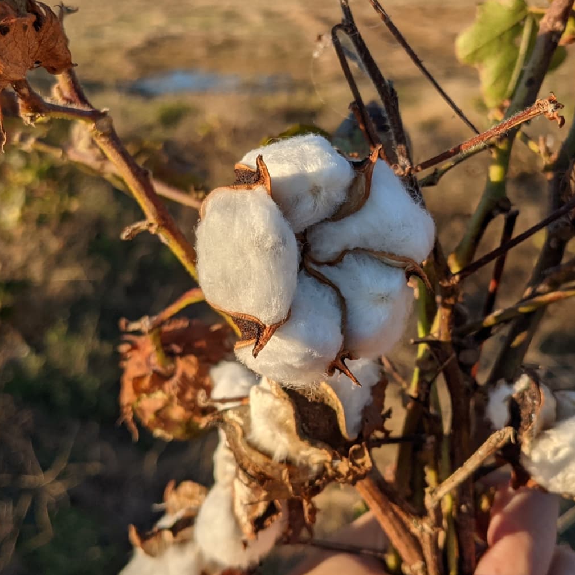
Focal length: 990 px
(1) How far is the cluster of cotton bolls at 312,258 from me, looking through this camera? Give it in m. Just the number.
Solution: 0.25
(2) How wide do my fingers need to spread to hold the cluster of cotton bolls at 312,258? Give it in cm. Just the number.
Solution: 6
